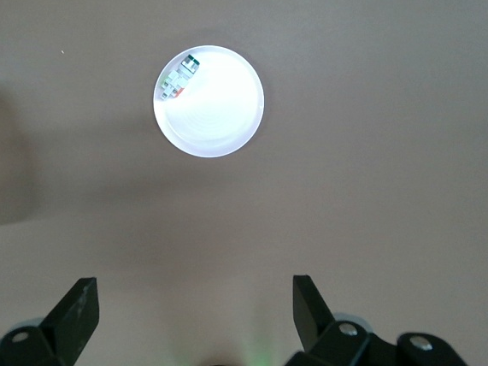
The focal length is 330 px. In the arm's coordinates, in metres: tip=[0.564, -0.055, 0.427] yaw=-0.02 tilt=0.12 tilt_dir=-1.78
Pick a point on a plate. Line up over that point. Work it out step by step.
Plate: at (220, 115)
Going straight down, the gripper lands at: (214, 138)
Offset right in the picture ≈ 0.012 m
Offset up in the picture ≈ 0.041 m
Picture right, in the arm's axes = (cos(yaw), sin(yaw)) = (cos(-0.02), sin(-0.02)) = (1.000, -0.020)
Picture up, in the arm's axes = (-sin(yaw), cos(yaw)) = (0.020, 1.000)
Move = offset right * picture right + offset up * picture up = 0.012 * (1.000, -0.020) + 0.041 * (0.020, 1.000) = (0.013, 0.041) m
Goal = tip + move = (0.564, -0.055) + (0.013, 0.041) = (0.577, -0.014) m
Distance to move = sqrt(0.013^2 + 0.041^2) = 0.043 m
Lined up to begin with (within 0.02 m)? 0.043 >= 0.02, so no
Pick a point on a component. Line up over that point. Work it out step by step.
Component: at (180, 74)
Going straight down, the gripper lands at: (214, 138)
Offset right in the picture ≈ -0.051 m
Offset up in the picture ≈ 0.108 m
Picture right, in the arm's axes = (cos(yaw), sin(yaw)) = (cos(-0.02), sin(-0.02)) = (1.000, -0.020)
Picture up, in the arm's axes = (-sin(yaw), cos(yaw)) = (0.020, 1.000)
Move = offset right * picture right + offset up * picture up = -0.051 * (1.000, -0.020) + 0.108 * (0.020, 1.000) = (-0.049, 0.109) m
Goal = tip + move = (0.564, -0.055) + (-0.049, 0.109) = (0.515, 0.054) m
Distance to move = sqrt((-0.049)^2 + 0.109^2) = 0.120 m
Lined up to begin with (within 0.02 m)? 0.120 >= 0.02, so no
